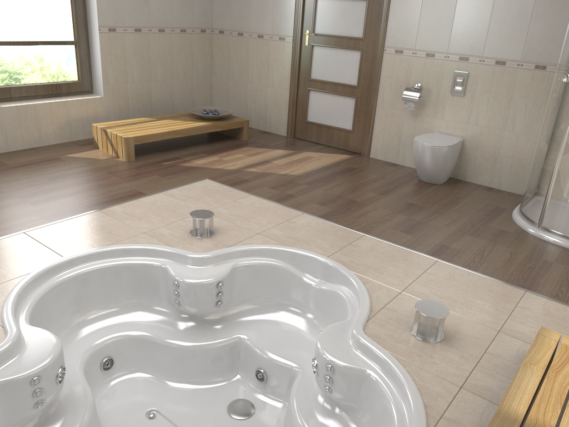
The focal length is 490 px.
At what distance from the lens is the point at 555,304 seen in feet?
8.41

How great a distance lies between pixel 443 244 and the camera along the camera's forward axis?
124 inches

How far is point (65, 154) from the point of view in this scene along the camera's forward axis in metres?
4.45

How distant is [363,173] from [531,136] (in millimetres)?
1404

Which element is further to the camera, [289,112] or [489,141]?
[289,112]

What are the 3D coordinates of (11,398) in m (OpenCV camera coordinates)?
(-1.07, 0.72, 1.93)

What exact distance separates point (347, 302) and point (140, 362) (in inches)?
48.5

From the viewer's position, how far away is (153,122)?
4860 millimetres

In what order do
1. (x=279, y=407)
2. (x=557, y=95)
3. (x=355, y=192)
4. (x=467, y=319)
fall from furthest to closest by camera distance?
(x=355, y=192), (x=557, y=95), (x=279, y=407), (x=467, y=319)

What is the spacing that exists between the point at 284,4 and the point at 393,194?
2491 millimetres

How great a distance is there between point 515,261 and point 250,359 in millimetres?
1699

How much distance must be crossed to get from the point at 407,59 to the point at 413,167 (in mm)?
1002

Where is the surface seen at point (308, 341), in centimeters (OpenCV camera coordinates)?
(13, 72, 279)

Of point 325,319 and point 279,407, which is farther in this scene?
point 325,319

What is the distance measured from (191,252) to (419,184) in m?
2.27

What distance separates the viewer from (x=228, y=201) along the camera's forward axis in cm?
363

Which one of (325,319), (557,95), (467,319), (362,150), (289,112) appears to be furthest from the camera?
(289,112)

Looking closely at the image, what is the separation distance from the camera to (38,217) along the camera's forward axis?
3.17m

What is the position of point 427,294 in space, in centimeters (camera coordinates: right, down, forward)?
(75, 43, 258)

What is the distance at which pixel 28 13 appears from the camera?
439 cm

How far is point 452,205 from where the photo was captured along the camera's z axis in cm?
383

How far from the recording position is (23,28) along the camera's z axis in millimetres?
4396

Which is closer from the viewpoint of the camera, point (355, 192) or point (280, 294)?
point (280, 294)
